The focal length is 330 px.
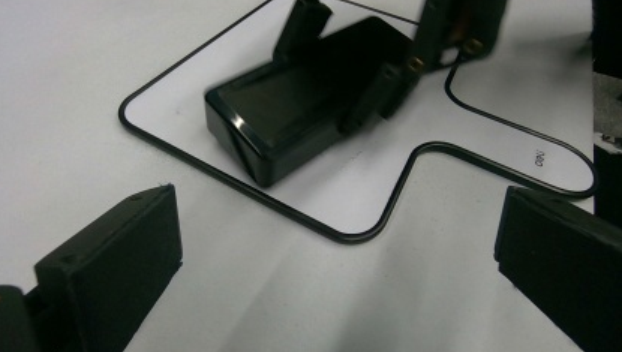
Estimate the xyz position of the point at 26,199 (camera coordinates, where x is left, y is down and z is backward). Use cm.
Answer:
(13.4, 1.1, -15.1)

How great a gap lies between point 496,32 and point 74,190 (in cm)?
19.7

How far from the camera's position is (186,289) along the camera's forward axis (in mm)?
131

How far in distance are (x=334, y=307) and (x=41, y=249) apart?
0.417ft

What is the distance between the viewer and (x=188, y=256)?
13.9 centimetres

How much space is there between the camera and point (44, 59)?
21.4 centimetres

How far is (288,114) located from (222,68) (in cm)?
9.1

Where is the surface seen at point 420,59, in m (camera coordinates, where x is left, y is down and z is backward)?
(-0.046, -0.049, -0.136)

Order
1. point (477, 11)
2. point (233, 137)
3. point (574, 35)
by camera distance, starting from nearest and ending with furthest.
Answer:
1. point (477, 11)
2. point (233, 137)
3. point (574, 35)

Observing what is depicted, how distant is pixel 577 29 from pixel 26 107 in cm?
41.9

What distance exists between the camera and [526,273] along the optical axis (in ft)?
0.257

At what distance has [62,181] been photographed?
158mm

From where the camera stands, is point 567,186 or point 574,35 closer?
point 567,186

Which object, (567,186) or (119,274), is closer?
(119,274)

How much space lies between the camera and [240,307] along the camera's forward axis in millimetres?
128

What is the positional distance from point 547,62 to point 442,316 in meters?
0.226

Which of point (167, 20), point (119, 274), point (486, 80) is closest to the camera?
point (119, 274)

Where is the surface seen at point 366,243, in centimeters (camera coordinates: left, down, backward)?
(-2.5, 3.1, -14.8)

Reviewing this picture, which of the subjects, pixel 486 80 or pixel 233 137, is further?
pixel 486 80

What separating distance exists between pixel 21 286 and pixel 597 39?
42.4 centimetres

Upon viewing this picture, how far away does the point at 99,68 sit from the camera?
21.2cm

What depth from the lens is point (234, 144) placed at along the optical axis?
15.2 centimetres

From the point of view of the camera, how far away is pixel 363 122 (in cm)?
15.8
